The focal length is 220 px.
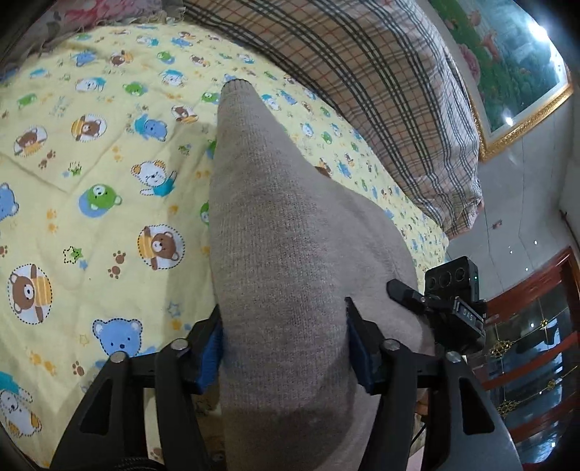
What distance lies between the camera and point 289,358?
0.083 meters

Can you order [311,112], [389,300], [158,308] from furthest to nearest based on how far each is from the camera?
[311,112], [389,300], [158,308]

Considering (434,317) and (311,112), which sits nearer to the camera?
(434,317)

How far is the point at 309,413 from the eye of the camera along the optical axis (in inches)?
2.90

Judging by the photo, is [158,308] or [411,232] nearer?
[158,308]

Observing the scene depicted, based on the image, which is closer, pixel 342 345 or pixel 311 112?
pixel 342 345

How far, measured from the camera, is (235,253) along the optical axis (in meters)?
0.107

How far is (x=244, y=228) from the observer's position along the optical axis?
0.110 m

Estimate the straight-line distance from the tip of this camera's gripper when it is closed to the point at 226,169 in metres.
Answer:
0.087

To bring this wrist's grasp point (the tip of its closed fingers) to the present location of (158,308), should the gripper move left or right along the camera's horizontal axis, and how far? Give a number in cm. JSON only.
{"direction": "left", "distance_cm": 7.5}

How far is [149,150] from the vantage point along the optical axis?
148 millimetres

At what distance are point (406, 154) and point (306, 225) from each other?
583 millimetres

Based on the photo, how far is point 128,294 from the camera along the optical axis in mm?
103

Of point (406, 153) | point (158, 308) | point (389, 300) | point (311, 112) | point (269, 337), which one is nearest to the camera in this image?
point (269, 337)

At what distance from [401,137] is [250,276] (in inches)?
23.30

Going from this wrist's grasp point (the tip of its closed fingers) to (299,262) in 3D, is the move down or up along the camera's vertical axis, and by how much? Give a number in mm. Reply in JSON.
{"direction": "up", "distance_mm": 24}

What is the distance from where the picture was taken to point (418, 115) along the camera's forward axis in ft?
1.405

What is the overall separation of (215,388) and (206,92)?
30.6 cm

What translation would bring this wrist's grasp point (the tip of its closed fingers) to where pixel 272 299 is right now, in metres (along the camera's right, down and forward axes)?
(-0.005, -0.009, -0.038)

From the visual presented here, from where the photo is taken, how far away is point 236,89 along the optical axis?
17.4 centimetres

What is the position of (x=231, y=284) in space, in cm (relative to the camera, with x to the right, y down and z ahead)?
(-2.5, 2.1, 10.1)

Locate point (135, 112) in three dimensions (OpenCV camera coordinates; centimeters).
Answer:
(-13.9, -11.8, 14.6)

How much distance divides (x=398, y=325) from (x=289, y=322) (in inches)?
4.75

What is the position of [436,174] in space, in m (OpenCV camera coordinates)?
(0.461, -0.198, 0.540)

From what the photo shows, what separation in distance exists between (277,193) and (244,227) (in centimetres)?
2.4

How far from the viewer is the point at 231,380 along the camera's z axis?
0.278ft

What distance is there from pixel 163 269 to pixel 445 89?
2.113ft
